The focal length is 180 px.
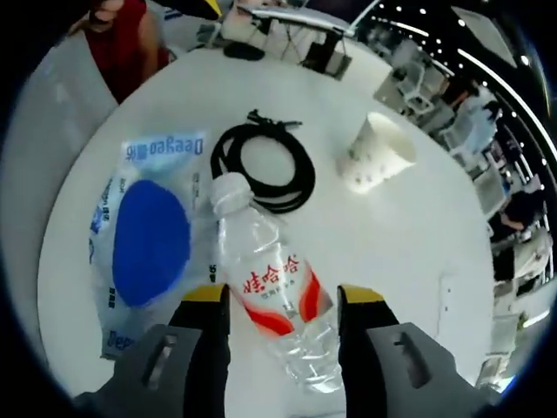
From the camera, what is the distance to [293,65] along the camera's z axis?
0.36 meters

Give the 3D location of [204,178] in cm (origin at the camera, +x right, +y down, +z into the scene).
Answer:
(-6.8, -2.4, 15.0)

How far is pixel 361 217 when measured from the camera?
0.20 m

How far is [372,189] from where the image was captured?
0.734 feet

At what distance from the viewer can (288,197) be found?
17.9cm

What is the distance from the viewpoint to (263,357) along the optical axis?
110 millimetres

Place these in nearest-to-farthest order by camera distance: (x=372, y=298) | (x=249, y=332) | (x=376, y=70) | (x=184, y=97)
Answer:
(x=372, y=298), (x=249, y=332), (x=184, y=97), (x=376, y=70)

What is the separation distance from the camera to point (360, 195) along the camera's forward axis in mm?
211

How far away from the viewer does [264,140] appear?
205 millimetres

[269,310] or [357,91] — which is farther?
[357,91]

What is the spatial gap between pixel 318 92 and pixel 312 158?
7.61 inches

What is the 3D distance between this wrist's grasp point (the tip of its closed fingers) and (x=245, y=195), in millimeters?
73

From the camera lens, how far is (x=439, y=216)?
0.851ft

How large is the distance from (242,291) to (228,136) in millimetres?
154

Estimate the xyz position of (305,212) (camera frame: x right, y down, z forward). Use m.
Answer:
(0.023, 0.006, 0.179)

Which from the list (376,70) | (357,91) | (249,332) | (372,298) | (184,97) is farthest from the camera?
(376,70)

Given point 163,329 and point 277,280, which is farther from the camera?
point 277,280

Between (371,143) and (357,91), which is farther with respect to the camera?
(357,91)

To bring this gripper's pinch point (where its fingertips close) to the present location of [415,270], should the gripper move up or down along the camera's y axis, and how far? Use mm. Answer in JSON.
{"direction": "down", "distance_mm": 31}

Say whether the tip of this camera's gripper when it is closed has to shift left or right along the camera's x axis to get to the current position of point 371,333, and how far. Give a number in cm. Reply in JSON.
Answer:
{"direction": "right", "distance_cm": 2.5}

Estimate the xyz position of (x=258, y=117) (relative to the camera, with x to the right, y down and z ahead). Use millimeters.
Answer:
(-28, -104, 202)

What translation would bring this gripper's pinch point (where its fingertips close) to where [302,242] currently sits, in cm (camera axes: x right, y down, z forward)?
(0.7, -2.2, 3.7)

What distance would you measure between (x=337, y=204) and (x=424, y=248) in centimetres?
16.6

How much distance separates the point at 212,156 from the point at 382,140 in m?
0.16

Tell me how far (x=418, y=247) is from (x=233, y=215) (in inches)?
9.69

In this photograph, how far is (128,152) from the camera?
134 mm

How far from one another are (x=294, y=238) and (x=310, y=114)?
0.651 feet
